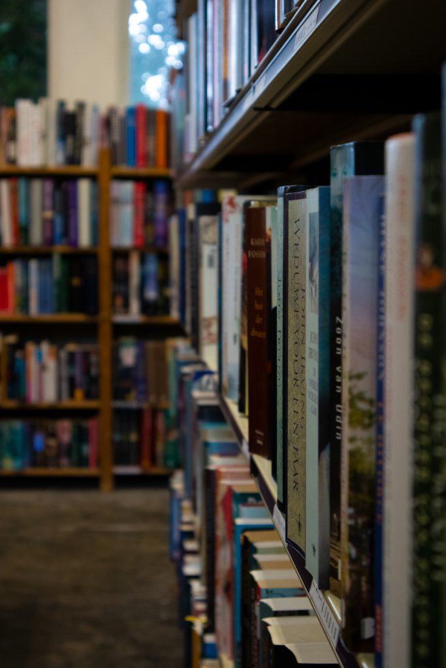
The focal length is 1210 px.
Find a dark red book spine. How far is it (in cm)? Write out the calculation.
Location: (257, 329)
Opposite edges: (257, 209), (259, 453)
Span in the image = √((259 − 257)² + (453 − 209)²) = 244 px
Real span ≈ 17.8 cm
Depth = focal length × real span / span in the image = 1210 × 17.8 / 244 = 88.3 cm
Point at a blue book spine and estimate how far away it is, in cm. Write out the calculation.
Location: (381, 436)
Opposite edges: (378, 667), (381, 199)
Span in the image = √((381 − 378)² + (667 − 199)²) = 468 px
Real span ≈ 21.8 cm
Depth = focal length × real span / span in the image = 1210 × 21.8 / 468 = 56.4 cm
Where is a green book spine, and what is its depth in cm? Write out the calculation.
Location: (297, 371)
Opposite edges: (300, 192), (300, 550)
Span in the image = 550 − 192 = 358 px
Real span ≈ 20.8 cm
Depth = focal length × real span / span in the image = 1210 × 20.8 / 358 = 70.3 cm
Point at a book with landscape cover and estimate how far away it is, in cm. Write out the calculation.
Location: (358, 407)
Opposite edges: (358, 650), (361, 176)
Span in the image = √((361 − 358)² + (650 − 176)²) = 474 px
Real span ≈ 22.4 cm
Depth = focal length × real span / span in the image = 1210 × 22.4 / 474 = 57.2 cm
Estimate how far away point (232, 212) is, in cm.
105.6
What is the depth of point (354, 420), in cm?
57.3
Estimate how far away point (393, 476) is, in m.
0.532
